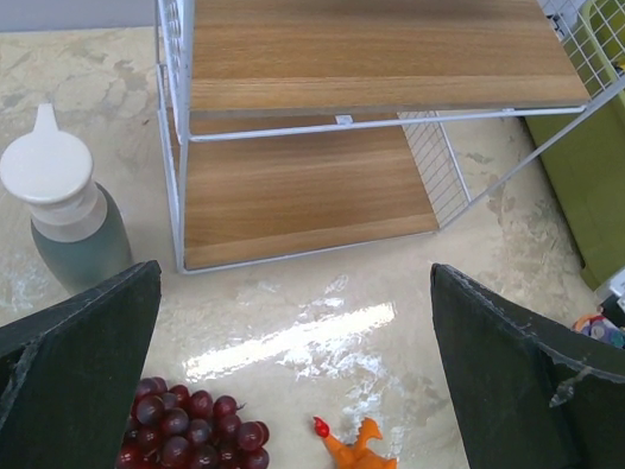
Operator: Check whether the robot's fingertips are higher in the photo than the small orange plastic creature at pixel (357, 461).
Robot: Yes.
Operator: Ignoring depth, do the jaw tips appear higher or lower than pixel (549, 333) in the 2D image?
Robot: In the 2D image, the jaw tips appear higher than pixel (549, 333).
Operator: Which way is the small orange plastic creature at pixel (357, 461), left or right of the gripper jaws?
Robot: Easy: right.
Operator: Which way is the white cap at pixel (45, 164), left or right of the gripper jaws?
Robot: Easy: left.
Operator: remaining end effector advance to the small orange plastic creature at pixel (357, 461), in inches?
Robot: 0.6 in ahead.
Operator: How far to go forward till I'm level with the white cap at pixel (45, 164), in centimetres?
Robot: Around 10.8 cm to go.
